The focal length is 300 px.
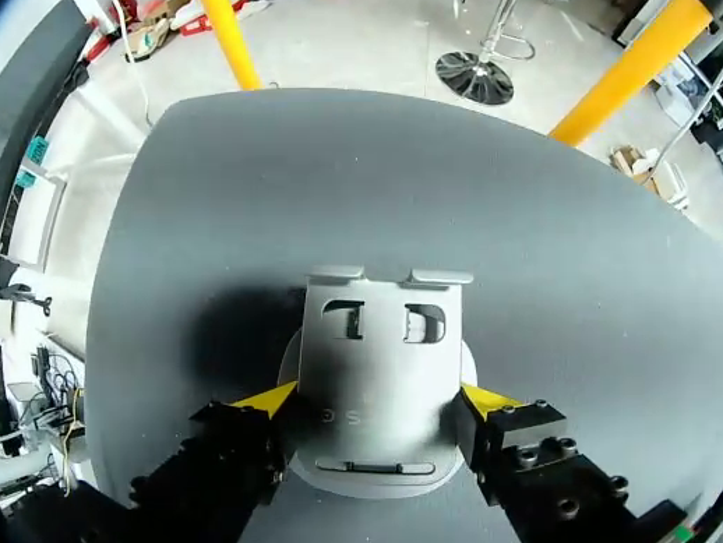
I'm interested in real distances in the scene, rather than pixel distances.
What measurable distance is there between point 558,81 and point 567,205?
1711 mm

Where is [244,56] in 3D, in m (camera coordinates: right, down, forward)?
(-0.198, -0.354, 0.363)

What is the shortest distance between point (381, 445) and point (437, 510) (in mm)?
85

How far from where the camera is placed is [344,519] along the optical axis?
118 mm

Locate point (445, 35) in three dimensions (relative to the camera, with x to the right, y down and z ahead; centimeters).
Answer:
(42.2, -126.1, 114.7)

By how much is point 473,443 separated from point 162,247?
0.577 ft

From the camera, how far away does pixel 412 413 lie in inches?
3.51

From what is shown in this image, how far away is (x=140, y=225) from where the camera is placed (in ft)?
0.47

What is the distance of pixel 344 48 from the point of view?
1.11m

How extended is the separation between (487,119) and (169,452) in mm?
282

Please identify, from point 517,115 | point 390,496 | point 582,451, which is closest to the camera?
point 390,496

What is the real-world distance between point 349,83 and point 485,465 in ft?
4.33

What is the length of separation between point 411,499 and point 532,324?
114 mm

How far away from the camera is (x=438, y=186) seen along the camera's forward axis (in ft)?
0.48

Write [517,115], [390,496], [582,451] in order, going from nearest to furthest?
[390,496] < [582,451] < [517,115]

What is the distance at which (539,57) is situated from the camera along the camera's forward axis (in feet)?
3.77

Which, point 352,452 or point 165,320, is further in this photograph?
point 165,320

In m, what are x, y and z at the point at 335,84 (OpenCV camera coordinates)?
(-0.120, -0.791, 1.065)

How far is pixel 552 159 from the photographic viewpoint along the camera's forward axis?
0.500ft

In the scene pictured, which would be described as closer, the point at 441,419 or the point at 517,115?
the point at 441,419

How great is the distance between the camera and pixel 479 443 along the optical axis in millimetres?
69

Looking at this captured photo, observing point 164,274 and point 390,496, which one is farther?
point 164,274

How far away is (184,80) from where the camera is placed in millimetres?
1103
